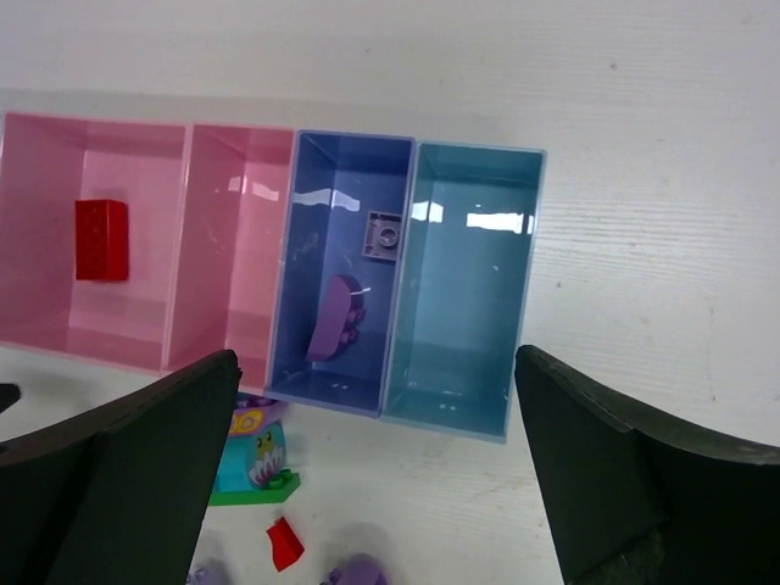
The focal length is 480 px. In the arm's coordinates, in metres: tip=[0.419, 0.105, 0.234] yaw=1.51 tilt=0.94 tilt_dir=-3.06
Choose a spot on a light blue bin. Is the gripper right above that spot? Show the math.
Light blue bin: pixel (475, 194)
Going straight down, the gripper lands at: (440, 336)
Gap right in the image ≈ 0.028 m
Gap up in the image ≈ 0.101 m
Image right, in the arm's axes = (cos(yaw), sin(yaw)) = (cos(1.51), sin(1.51)) = (0.061, 0.998)
Image up, in the arm's axes = (-sin(yaw), cos(yaw)) = (-0.998, 0.061)
Move = gap right × image right + gap up × image up = 0.028 × (0.061, 0.998) + 0.101 × (-0.998, 0.061) = (-0.099, 0.034) m
Target = tip + move = (0.419, 0.105) + (-0.099, 0.034) = (0.320, 0.139) m
Distance to move = √((-0.099)² + 0.034²) = 0.105 m
Lined up (within 0.02 m)? 0.105 ≥ 0.02, so no
